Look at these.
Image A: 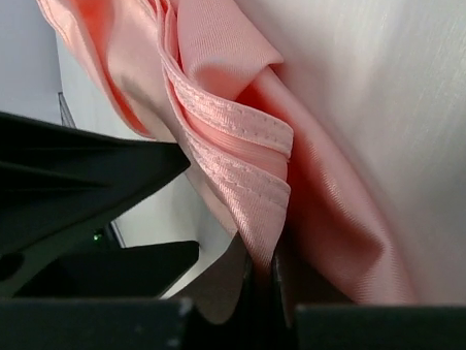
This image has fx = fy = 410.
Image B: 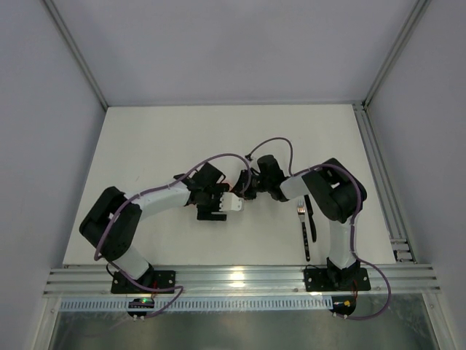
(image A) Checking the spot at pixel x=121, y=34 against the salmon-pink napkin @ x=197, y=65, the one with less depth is the salmon-pink napkin @ x=197, y=65.
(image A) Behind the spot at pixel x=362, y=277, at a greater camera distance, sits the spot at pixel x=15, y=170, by 4.2 centimetres.
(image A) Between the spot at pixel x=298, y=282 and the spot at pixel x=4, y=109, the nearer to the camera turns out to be the spot at pixel x=298, y=282.
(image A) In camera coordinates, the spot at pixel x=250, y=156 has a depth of 11.8 centimetres.
